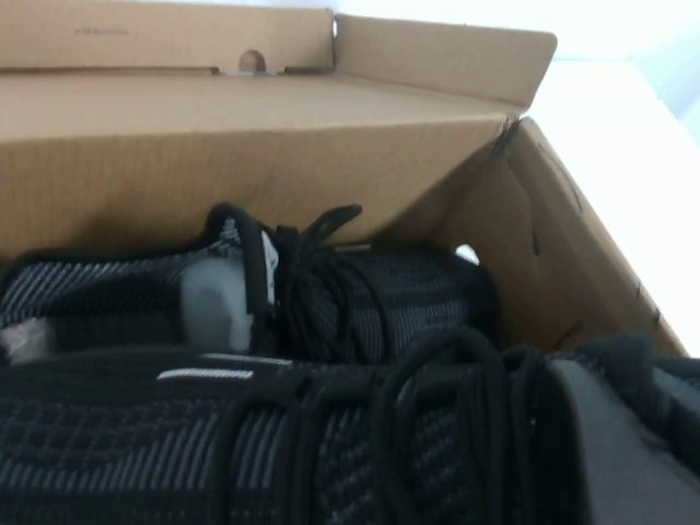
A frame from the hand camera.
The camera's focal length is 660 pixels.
The spot at pixel (416, 116) appears at a camera distance of 305 mm.
A string stretched from the spot at pixel (653, 212) to the spot at pixel (24, 160) would measure 437 mm.
The distance from the camera to the spot at pixel (538, 318) is 342 mm.
The spot at pixel (85, 186) is at a depth of 250 mm.
The estimated distance from the spot at pixel (538, 318) to the spot at pixel (165, 313) is 186 mm.
